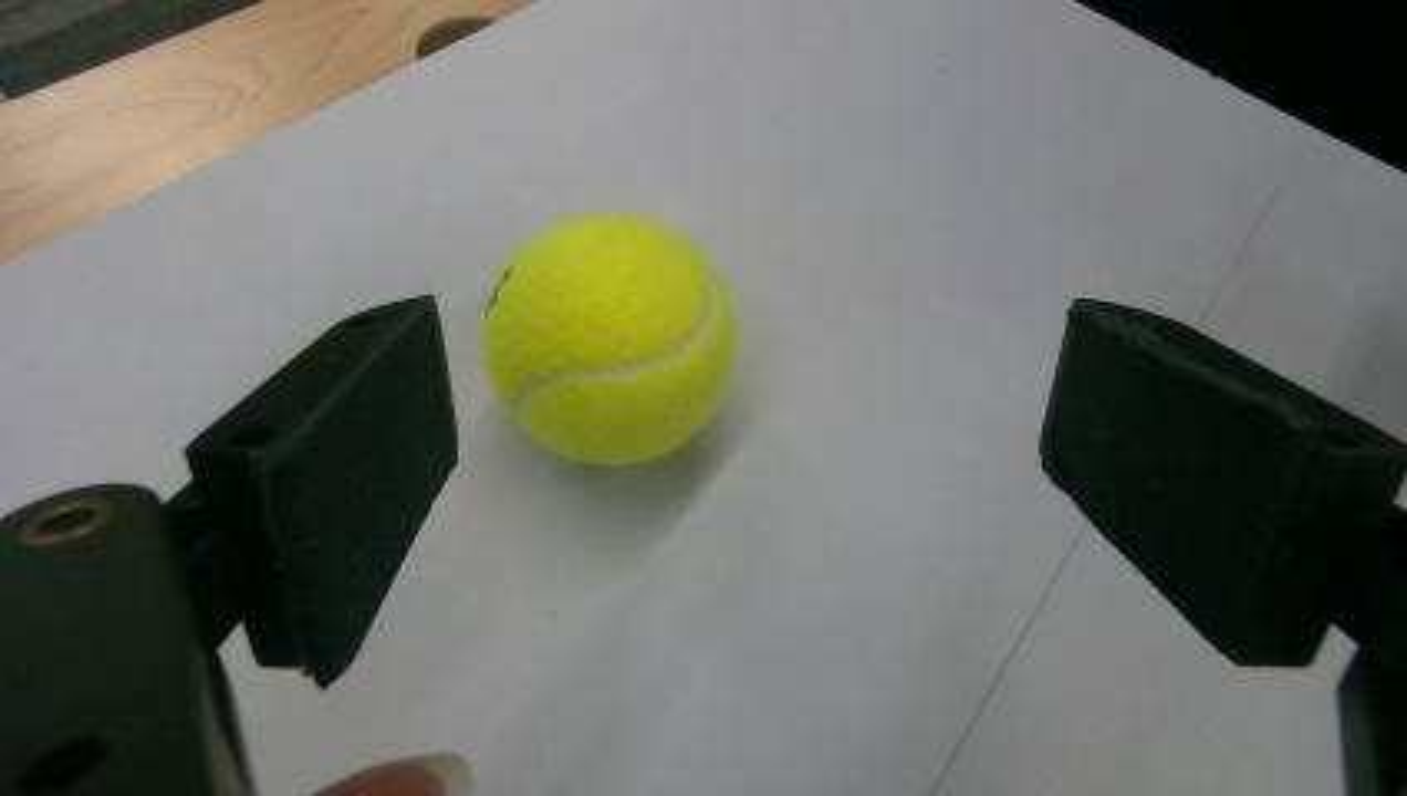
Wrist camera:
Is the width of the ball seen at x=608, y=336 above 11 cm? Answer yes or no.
no
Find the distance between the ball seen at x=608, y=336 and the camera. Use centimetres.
I'd say 16.3 cm.
